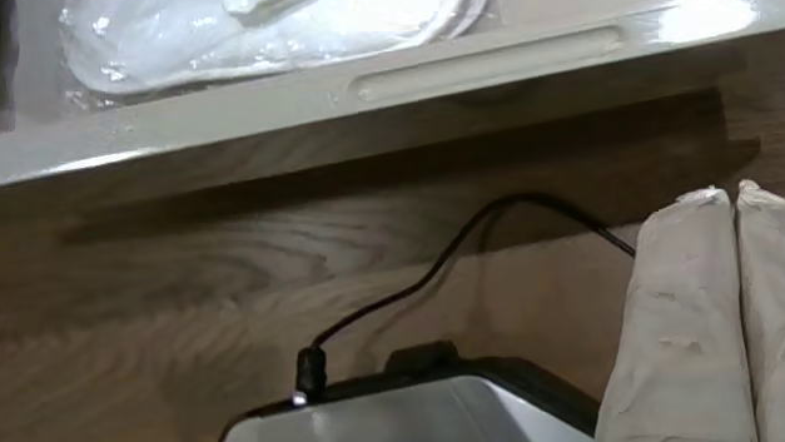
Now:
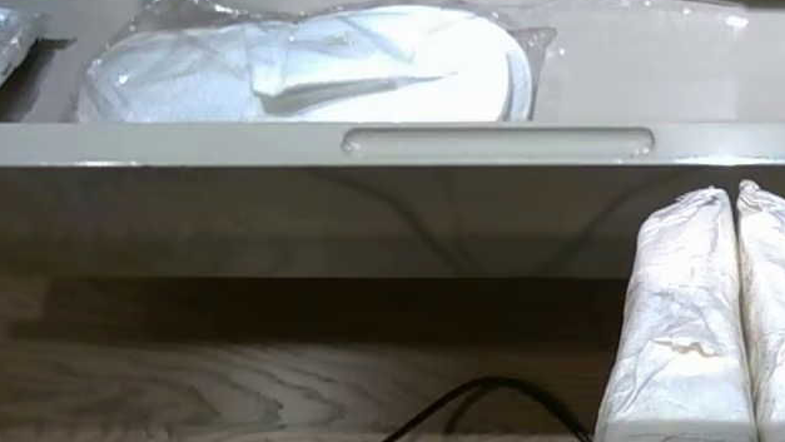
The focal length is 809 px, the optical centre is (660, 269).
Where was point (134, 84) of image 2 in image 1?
[113, 27]
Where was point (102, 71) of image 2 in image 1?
[75, 19]
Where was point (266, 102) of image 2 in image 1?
[242, 19]
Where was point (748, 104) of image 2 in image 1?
out of view
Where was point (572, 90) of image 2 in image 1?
out of view
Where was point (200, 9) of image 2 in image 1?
out of view
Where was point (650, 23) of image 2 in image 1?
out of view
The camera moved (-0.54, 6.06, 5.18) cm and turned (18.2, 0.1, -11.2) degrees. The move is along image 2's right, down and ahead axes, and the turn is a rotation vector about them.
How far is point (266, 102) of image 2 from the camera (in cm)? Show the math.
Match in image 1: (242, 19)
Lens distortion: small
With the camera's turn undone = (242, 19) rotated by (-18.2, -0.1, 11.2) degrees = (294, 211)
Disparity in y = 211 − 102 = 109 px
Pixels from centre = 211 − 269 = -58 px
Depth = (focal length × move down − pixels from centre × move ahead) / disparity = (809 × 6.06 − (-58) × 5.18) / 109 = (4902.54 − (-300.44)) / 109 = 5202.98 / 109 = 47.7 cm
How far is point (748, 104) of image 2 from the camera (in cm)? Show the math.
Match in image 1: out of view, so can't triangulate
Depth by eye ≈ 52.8 cm
